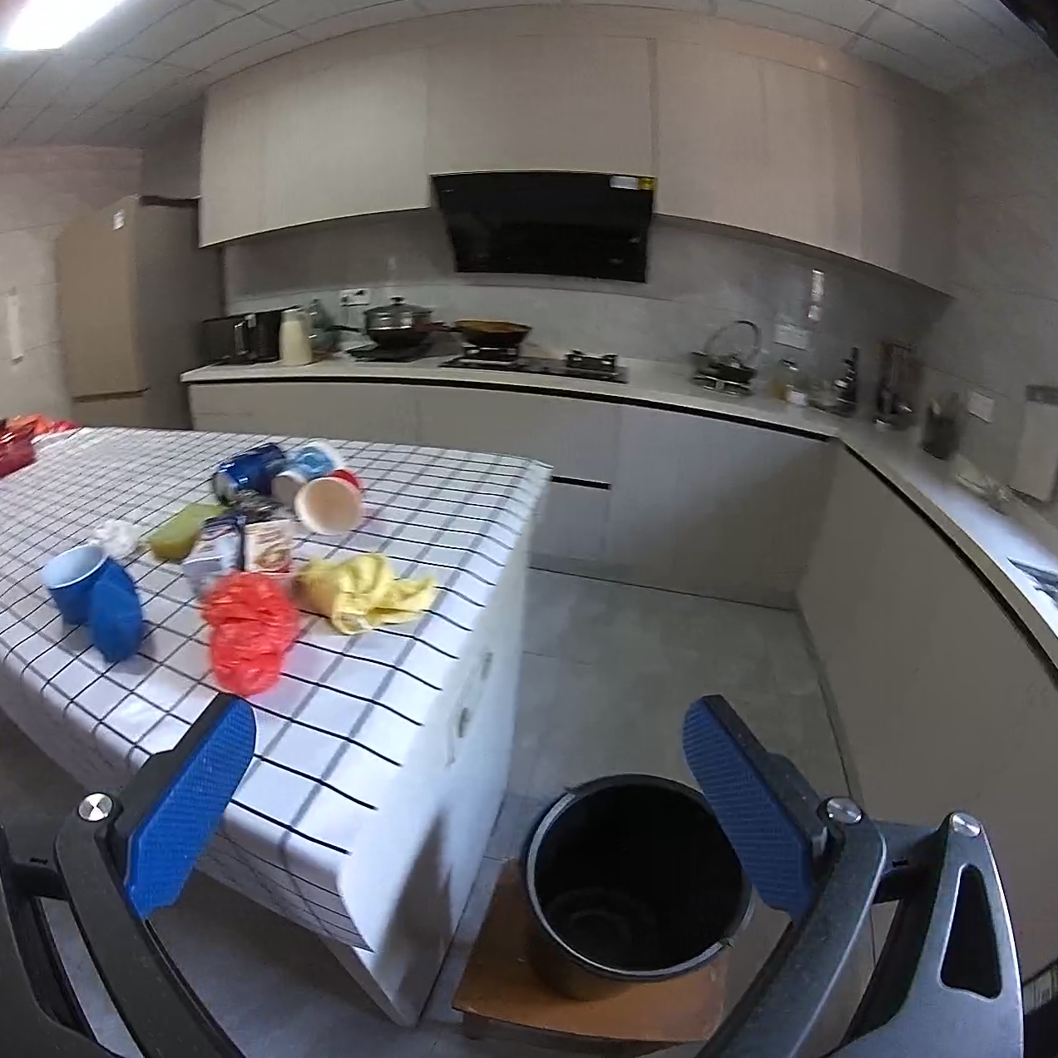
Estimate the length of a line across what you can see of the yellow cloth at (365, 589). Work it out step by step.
Real span ≈ 6.5 cm
Edge pixels: (361, 553), (370, 630)
Span in pixels = √((370 - 361)² + (630 - 553)²) = 78 px
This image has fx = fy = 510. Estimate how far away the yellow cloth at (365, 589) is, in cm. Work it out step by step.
Distance from the camera = focal length × real span / span in pixels = 510 × 6.5 / 78 = 42.5 cm
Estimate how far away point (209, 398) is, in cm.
222.7
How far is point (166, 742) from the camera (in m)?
0.292
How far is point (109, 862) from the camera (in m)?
0.054
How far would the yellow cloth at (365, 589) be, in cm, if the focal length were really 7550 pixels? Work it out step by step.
Distance from the camera = focal length × real span / span in pixels = 7550 × 6.5 / 78 = 629.2 cm
